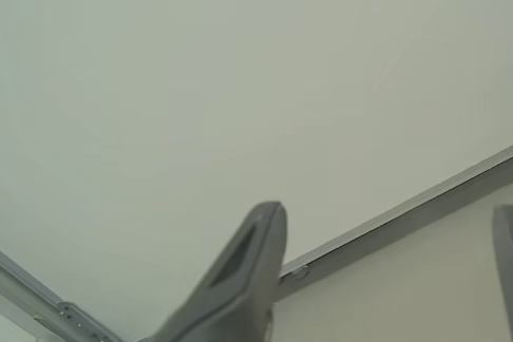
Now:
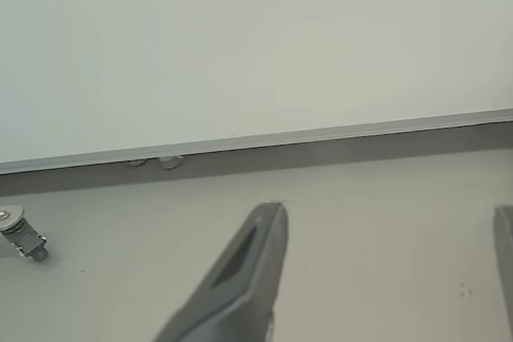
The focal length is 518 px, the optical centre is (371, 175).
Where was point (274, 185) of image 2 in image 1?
[384, 261]
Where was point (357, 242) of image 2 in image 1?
[471, 278]
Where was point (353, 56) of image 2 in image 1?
[410, 135]
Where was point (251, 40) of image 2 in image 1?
[330, 155]
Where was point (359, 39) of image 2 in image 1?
[410, 121]
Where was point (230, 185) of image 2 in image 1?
[353, 273]
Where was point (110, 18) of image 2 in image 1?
[225, 180]
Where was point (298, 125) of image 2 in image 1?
[388, 204]
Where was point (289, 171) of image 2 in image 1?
[395, 244]
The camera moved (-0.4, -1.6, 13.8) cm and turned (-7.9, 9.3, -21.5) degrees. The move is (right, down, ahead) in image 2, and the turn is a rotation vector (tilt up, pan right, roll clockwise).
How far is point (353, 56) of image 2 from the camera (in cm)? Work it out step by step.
In image 1: (410, 135)
Lens distortion: small
Without the rotation = (410, 135) rotated by (7.9, -9.3, 21.5) degrees = (353, 65)
Disparity in y = 65 − 56 = 9 px, too small to triangulate
Depth by eye ≈ 66.3 cm
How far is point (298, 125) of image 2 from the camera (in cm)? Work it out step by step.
In image 1: (388, 204)
Lens distortion: small
Without the rotation = (388, 204) rotated by (7.9, -9.3, 21.5) degrees = (307, 122)
Disparity in x = 307 − 298 = 9 px, too small to triangulate
Depth by eye ≈ 73.5 cm
